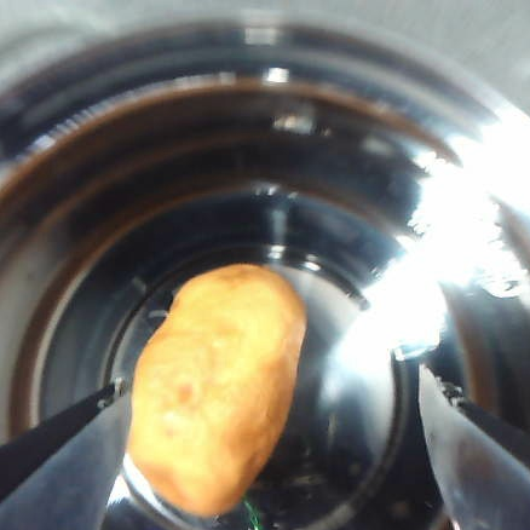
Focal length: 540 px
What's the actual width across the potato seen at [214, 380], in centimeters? 5.7 cm
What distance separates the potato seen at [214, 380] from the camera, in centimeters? 18.2 cm
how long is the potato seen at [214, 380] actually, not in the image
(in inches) 3.5 in
